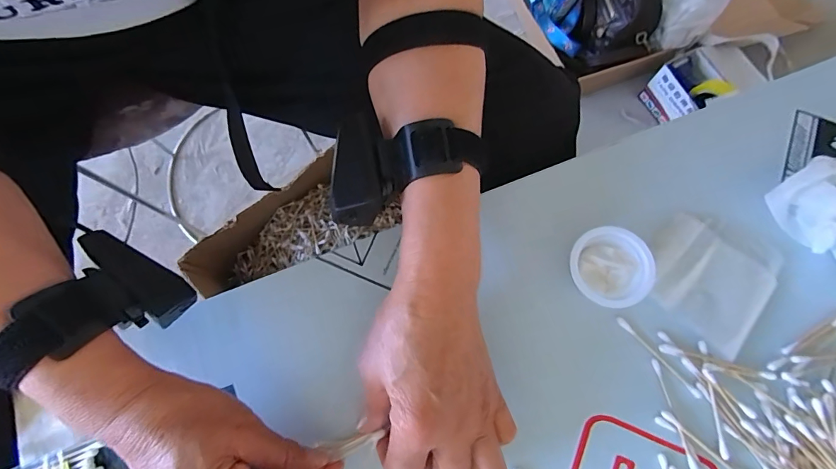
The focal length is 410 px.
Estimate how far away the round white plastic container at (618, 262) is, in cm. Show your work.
Endpoints: (569, 268), (656, 268)
Actual span ≈ 6.1 cm
Span in pixels = 656 - 569 = 87 px
Depth = focal length * actual span / span in pixels = 410 * 6.1 / 87 = 28.7 cm
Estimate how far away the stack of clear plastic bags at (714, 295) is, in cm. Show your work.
Endpoints: (651, 243), (761, 313)
Actual span ≈ 9.4 cm
Span in pixels = sqrt((761 - 651)^2 + (313 - 243)^2) = 130 px
Depth = focal length * actual span / span in pixels = 410 * 9.4 / 130 = 29.6 cm
